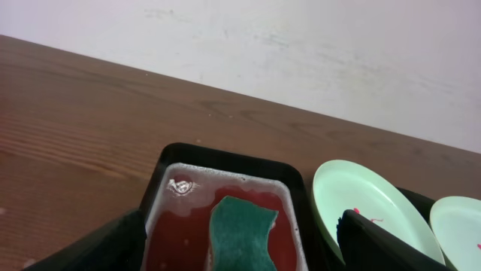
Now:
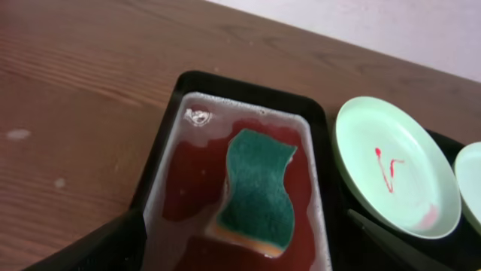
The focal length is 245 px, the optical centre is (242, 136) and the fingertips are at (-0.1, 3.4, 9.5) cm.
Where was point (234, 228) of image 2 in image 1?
out of view
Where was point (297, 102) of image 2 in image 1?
[276, 168]
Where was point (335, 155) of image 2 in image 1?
[315, 216]
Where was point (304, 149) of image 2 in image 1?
[285, 213]
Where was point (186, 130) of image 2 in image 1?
[168, 200]
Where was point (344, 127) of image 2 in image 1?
[321, 189]
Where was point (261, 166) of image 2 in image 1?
[245, 233]
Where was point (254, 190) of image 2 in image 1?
[238, 258]
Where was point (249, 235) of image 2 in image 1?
out of view
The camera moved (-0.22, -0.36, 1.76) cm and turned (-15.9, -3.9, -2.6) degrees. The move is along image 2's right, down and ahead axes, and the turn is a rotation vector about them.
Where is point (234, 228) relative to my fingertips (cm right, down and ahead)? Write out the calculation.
Same point in image 1: out of view, so can't triangulate
Depth by eye ~ 21.5 cm
Right of the camera = (x - centre x) * depth / focal length = (234 - 242) * 21.5 / 245 = -0.7 cm
Down from the camera = (y - centre y) * depth / focal length = (228 - 136) * 21.5 / 245 = 8.1 cm
From the fingertips = (right, down, depth) - fingertips = (-0.7, 8.1, 21.5) - (-0.1, 3.4, 9.5) = (-0.6, 4.7, 12.0) cm
Would the fingertips close on that exact spot? no
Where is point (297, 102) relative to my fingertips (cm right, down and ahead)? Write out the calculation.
Same point in image 1: (276, 168)
Lens distortion: small
With the camera's turn undone = (276, 168) rotated by (15.9, 3.9, 2.6) degrees = (293, 101)
Shift in x = 293 - 297 = -4 px, too small to triangulate
Depth by eye ~ 32.4 cm
Right of the camera = (x - centre x) * depth / focal length = (297 - 242) * 32.4 / 245 = 7.3 cm
Down from the camera = (y - centre y) * depth / focal length = (102 - 136) * 32.4 / 245 = -4.5 cm
From the fingertips = (right, down, depth) - fingertips = (7.3, -4.5, 32.4) - (-0.1, 3.4, 9.5) = (7.4, -7.9, 22.9) cm
Would the fingertips close on that exact spot? no
